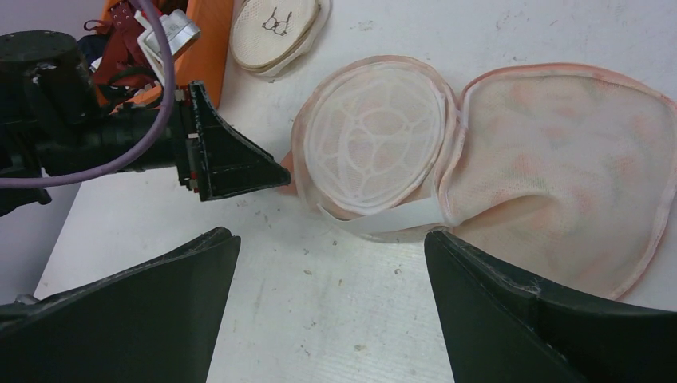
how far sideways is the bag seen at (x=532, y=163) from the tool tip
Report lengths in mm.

Right: 144 mm

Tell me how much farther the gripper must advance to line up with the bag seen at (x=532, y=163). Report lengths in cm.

Around 9.1 cm

